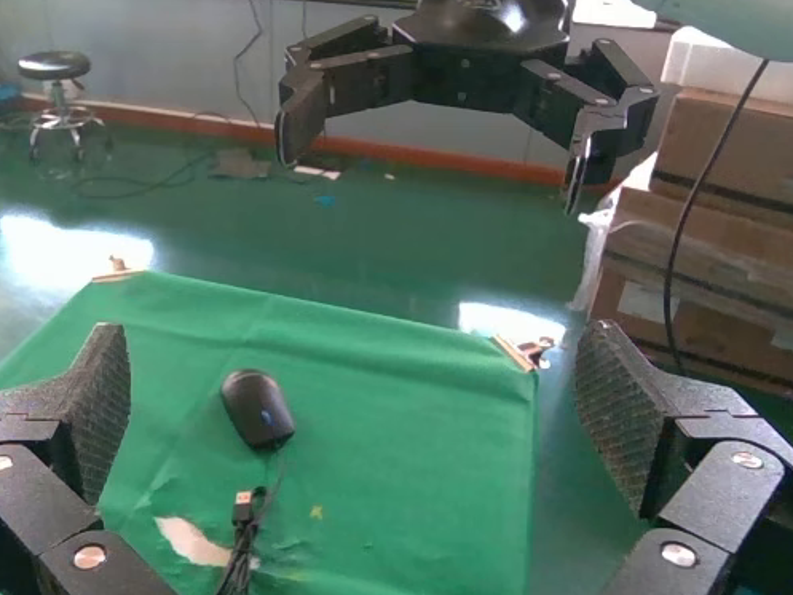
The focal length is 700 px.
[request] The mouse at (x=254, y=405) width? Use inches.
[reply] 2.3 in.
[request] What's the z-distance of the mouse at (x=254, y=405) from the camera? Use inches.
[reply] 27.0 in.
